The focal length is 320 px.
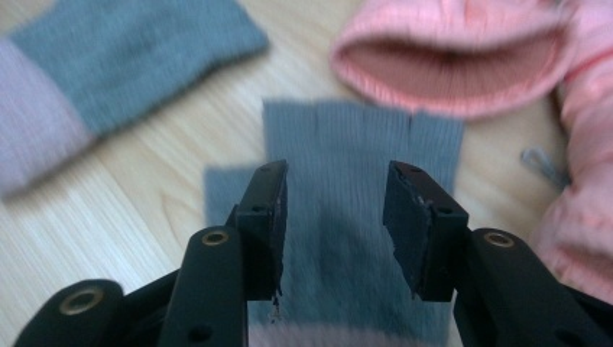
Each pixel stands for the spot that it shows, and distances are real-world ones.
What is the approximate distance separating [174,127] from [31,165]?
6.1 cm

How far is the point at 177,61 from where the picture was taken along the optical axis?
162 mm

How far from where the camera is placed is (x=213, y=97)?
0.168 m

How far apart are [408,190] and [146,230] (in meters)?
0.115

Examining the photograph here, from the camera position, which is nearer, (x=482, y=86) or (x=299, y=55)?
(x=482, y=86)

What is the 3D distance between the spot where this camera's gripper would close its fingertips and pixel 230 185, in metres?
0.052

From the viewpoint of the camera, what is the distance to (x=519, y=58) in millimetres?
136

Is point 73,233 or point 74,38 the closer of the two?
point 73,233

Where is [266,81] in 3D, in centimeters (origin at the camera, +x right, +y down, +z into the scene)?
(-2.2, -5.0, 17.3)

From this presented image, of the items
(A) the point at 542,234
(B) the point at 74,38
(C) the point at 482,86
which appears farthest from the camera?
(B) the point at 74,38

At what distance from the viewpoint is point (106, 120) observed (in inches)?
5.76

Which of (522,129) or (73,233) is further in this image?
(522,129)

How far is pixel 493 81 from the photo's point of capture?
0.142 meters

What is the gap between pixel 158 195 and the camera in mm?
146

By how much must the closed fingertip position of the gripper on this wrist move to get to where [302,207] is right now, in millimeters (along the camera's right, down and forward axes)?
(-10, 7, 13)

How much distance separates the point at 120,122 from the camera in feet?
0.488

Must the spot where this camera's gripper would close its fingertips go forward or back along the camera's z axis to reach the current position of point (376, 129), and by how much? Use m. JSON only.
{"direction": "forward", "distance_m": 0.027}

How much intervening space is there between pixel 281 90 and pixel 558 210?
0.442 ft

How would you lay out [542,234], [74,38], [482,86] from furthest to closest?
1. [74,38]
2. [482,86]
3. [542,234]

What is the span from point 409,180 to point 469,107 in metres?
0.084

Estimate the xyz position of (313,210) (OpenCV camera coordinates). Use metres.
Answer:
(0.003, 0.015, 0.124)

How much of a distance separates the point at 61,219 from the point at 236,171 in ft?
0.265

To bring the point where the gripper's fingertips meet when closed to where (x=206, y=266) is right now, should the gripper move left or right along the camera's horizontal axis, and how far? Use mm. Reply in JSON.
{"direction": "left", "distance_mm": 28}

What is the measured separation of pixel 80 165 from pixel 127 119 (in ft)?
0.106

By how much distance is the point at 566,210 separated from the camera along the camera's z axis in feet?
0.374

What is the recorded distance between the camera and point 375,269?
106 mm

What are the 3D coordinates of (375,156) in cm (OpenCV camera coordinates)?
(3.0, -0.7, 13.5)
